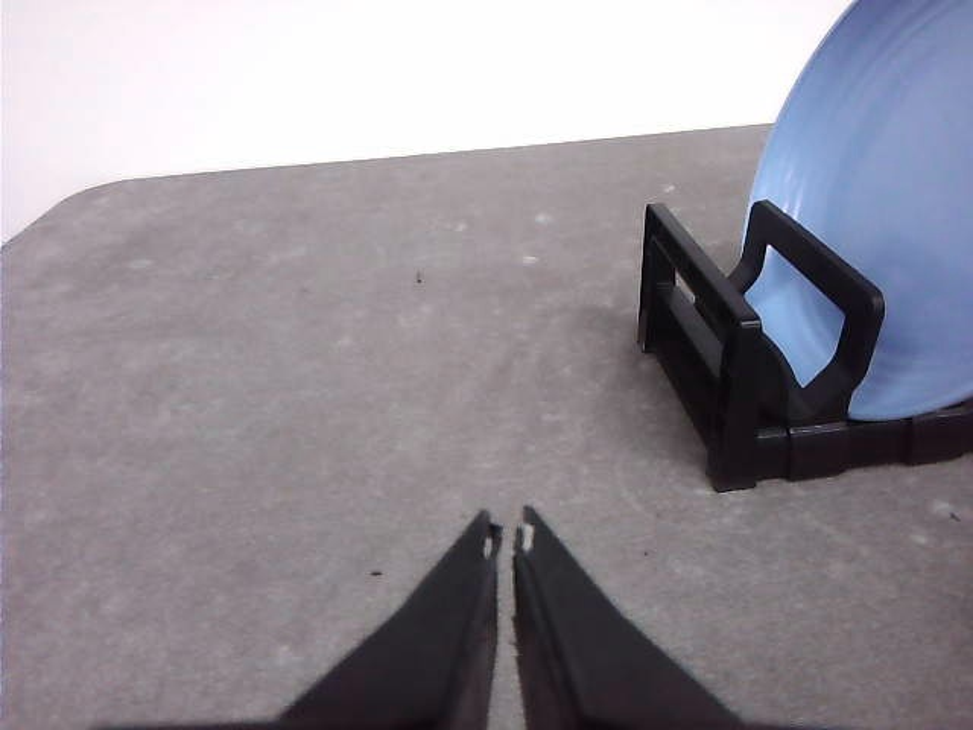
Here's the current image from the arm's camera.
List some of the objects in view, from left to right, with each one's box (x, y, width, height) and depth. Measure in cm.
1. black dish rack: [637, 201, 336, 290], 25.9 cm
2. blue plate: [746, 0, 227, 420], 33.3 cm

